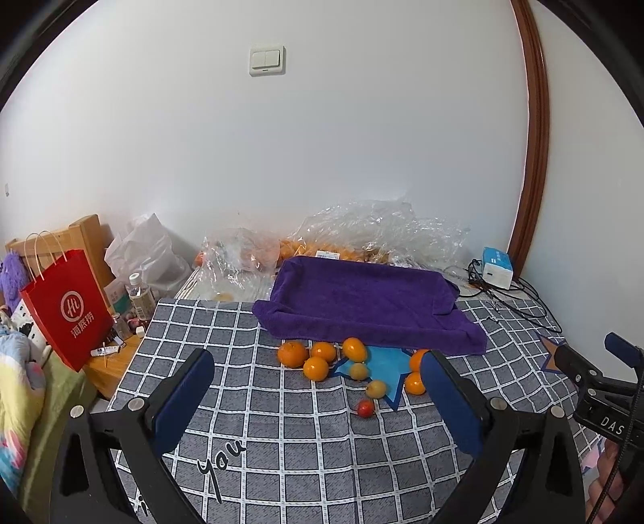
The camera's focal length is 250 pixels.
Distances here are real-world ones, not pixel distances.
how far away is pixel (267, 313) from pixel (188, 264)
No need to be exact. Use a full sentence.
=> The straight-line distance between pixel (188, 264) and pixel (267, 313) is 49cm.
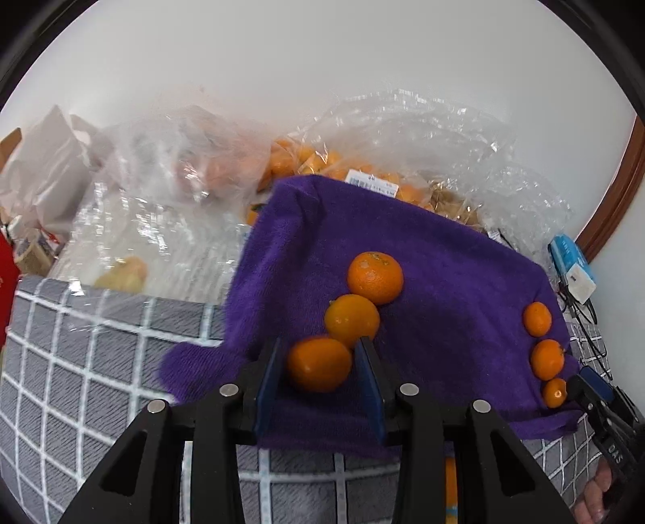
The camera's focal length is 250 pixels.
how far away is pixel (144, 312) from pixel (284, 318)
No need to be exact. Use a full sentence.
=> The straight-line distance between pixel (284, 318) and pixel (144, 312) is 10cm.
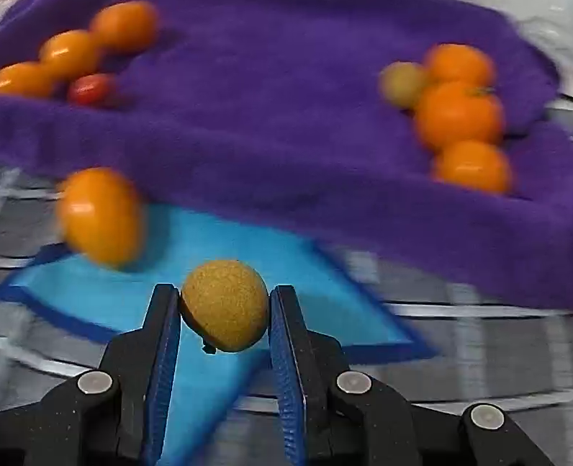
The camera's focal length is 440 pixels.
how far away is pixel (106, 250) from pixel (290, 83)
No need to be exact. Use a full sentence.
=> The straight-line distance between pixel (290, 83) and pixel (106, 250) is 14cm.
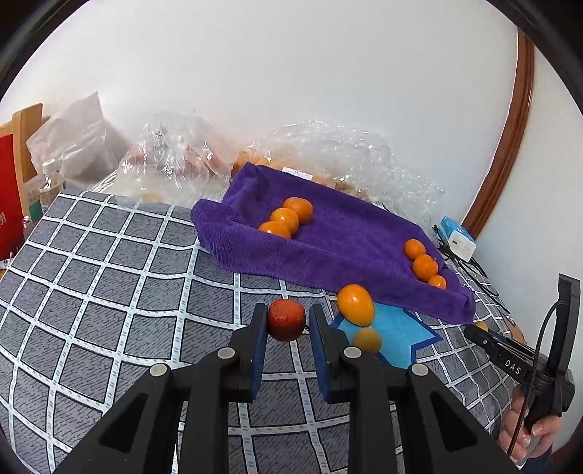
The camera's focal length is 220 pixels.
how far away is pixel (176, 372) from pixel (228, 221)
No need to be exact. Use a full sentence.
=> The straight-line distance between pixel (228, 221) and pixel (176, 372) is 14cm.
